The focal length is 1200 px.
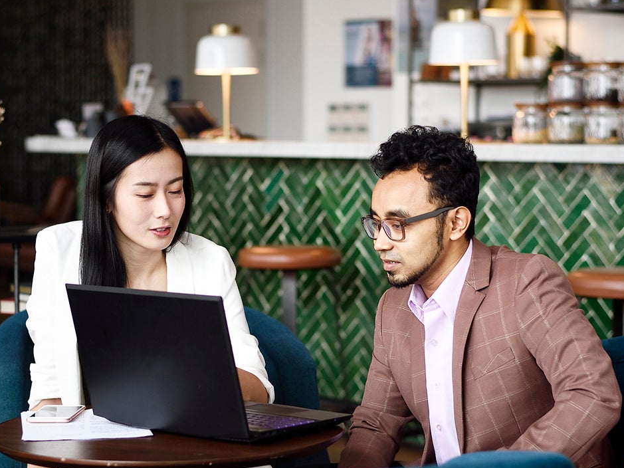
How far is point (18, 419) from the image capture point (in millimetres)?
2248

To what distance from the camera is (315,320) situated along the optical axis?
5.37 meters

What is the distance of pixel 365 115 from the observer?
28.6ft

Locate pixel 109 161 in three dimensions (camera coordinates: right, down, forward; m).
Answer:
(-0.41, -0.15, 2.44)

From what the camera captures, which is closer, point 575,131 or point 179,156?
point 179,156

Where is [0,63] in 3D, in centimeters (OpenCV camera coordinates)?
(-296, -162, 1144)

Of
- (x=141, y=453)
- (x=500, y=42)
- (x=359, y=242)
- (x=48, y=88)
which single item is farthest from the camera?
(x=48, y=88)

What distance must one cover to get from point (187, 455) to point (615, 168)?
2.85 meters

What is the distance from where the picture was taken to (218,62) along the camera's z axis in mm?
5822

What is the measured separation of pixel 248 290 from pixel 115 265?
3.11m

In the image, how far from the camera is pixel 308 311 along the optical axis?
5.40 meters

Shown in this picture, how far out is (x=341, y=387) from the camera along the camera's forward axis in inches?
206

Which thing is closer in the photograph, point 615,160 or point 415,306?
point 415,306

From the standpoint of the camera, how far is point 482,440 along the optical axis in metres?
2.13

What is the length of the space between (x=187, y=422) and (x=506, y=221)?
2895 millimetres

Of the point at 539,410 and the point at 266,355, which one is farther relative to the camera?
the point at 266,355

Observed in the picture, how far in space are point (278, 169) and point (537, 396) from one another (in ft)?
11.2

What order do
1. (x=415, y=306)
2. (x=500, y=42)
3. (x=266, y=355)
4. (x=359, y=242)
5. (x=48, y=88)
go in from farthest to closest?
(x=48, y=88), (x=500, y=42), (x=359, y=242), (x=266, y=355), (x=415, y=306)

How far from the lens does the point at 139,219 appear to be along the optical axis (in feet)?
8.02

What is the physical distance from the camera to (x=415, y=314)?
88.1 inches

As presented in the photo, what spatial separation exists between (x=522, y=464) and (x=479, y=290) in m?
0.89

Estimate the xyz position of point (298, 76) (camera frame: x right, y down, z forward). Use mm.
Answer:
(-127, -1440, 10969)

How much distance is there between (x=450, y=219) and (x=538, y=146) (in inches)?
90.9
